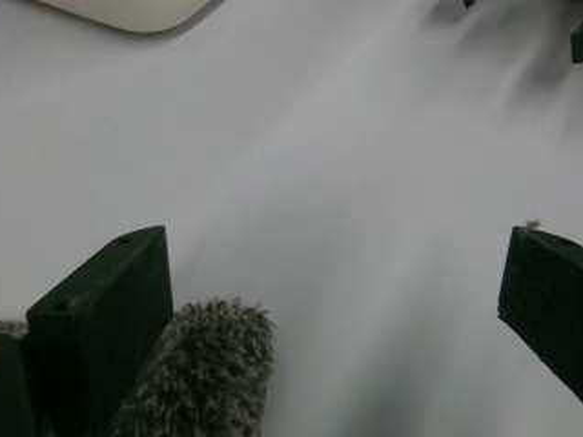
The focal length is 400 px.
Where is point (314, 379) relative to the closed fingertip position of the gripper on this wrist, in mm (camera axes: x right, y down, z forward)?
(-5, 46, 17)

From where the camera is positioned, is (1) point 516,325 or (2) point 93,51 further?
(2) point 93,51

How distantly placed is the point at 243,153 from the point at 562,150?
15.4cm

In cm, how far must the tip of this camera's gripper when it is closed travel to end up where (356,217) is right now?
5.4

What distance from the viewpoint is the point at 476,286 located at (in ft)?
0.489

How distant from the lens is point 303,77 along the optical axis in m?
0.212

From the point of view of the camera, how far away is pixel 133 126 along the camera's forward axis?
0.190 meters

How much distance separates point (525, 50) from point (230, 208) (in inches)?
7.92

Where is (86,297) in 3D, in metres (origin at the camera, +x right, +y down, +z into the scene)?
(-0.033, 0.013, 0.064)

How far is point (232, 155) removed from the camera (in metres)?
0.182

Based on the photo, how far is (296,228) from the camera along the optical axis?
0.161 meters

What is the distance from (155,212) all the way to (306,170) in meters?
0.067

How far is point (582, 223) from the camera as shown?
166 millimetres

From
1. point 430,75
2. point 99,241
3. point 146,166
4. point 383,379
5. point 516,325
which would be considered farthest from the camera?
point 430,75

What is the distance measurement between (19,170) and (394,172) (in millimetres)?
165

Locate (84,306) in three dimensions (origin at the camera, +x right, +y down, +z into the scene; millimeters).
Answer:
(-32, 14, 62)

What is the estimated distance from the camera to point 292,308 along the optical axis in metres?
0.143

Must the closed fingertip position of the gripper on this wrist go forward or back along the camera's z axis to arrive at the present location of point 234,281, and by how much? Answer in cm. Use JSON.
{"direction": "forward", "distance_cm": 3.5}

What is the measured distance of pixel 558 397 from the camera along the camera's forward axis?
0.128m

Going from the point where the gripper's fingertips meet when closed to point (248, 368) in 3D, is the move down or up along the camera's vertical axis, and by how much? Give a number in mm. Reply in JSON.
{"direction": "down", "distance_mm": 32}

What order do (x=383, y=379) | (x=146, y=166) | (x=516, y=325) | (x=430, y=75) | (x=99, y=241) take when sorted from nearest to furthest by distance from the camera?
(x=516, y=325)
(x=383, y=379)
(x=99, y=241)
(x=146, y=166)
(x=430, y=75)

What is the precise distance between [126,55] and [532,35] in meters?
0.241

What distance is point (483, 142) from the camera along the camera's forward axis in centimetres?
18.9

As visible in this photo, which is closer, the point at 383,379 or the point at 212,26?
the point at 383,379

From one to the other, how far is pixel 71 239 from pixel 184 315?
0.073 metres

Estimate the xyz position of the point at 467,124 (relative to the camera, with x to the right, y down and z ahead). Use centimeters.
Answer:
(8.8, -4.7, 19.6)
